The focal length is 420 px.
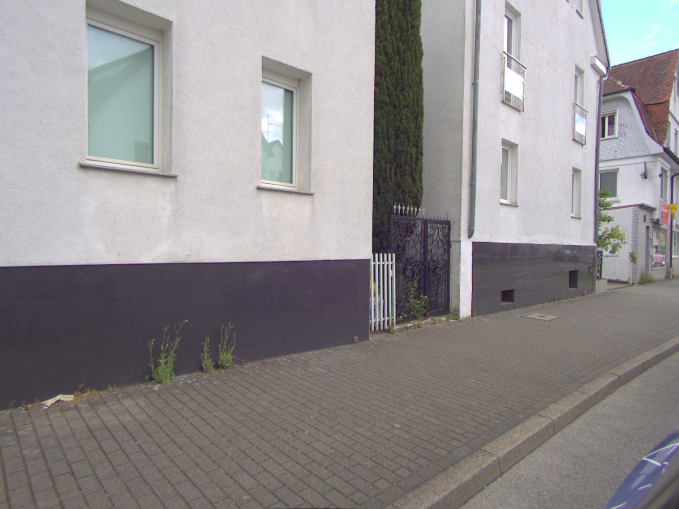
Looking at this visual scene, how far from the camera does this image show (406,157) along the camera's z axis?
755 cm

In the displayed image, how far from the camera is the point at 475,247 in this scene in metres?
8.60

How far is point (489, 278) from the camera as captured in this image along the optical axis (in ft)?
29.6

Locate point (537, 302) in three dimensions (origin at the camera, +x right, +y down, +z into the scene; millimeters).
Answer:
(4944, 1147, 10851)

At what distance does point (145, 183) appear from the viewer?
394 centimetres

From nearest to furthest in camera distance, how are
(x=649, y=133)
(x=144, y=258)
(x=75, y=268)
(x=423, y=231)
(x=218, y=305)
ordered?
(x=75, y=268), (x=144, y=258), (x=218, y=305), (x=423, y=231), (x=649, y=133)

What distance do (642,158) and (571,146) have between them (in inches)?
475

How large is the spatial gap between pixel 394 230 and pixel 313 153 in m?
2.21

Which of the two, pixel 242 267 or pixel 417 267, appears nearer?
pixel 242 267

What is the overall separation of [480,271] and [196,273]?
6.25 metres

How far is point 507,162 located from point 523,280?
8.93ft

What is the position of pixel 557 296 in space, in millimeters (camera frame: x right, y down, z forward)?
(5916, 1088, 11800)

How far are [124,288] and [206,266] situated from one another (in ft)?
2.76

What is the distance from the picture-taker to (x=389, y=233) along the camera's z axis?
24.2 ft

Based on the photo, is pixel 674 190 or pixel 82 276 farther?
pixel 674 190

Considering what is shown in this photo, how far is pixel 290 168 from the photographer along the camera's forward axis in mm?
5626

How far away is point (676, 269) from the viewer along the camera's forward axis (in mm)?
24649

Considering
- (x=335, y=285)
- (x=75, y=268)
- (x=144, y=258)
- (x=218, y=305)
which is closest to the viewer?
(x=75, y=268)

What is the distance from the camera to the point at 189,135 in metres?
4.23

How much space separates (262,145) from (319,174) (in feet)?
3.02

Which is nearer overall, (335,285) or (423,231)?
(335,285)

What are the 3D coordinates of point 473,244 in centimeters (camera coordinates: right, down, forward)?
(265, -20, 852)

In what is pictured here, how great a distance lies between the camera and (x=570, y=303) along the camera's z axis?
1114 cm
